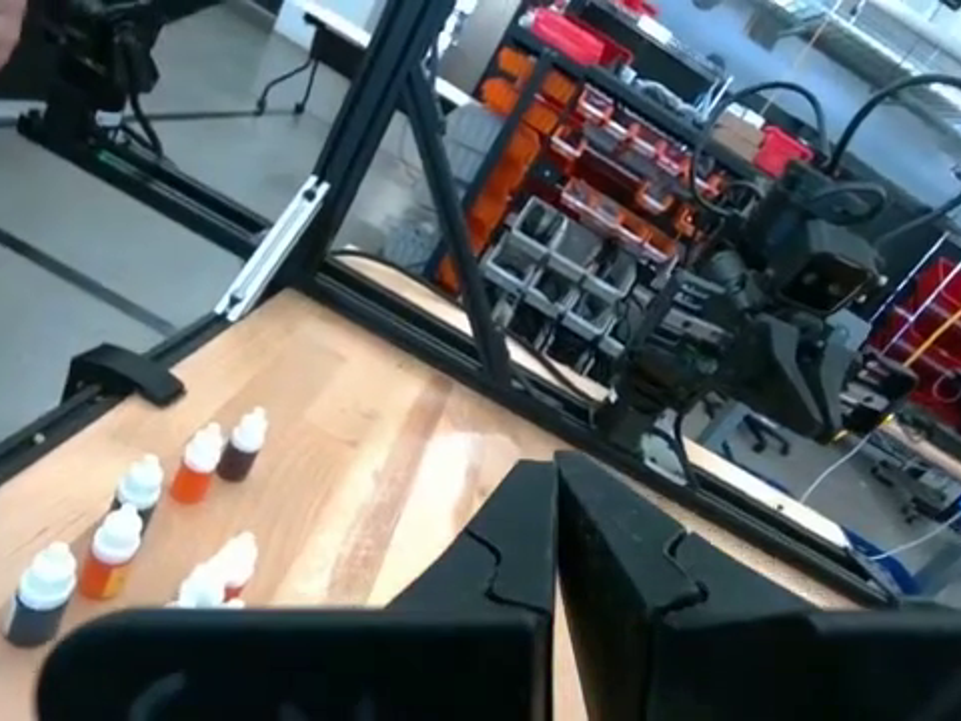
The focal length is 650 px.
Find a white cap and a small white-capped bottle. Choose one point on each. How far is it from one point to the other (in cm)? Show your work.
White cap: at (115, 547), depth ≈ 27.6 cm
Small white-capped bottle: at (49, 581), depth ≈ 24.7 cm
Offset across the image ≈ 1.0 cm
Depth offset = 27.6 − 24.7 = 2.9 cm
Distance = √(offset across the image² + depth offset²) = √(1.0² + 2.9²) = 3.1 cm
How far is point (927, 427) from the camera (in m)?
2.359
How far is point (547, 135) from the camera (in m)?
2.158
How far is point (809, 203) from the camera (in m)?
0.448
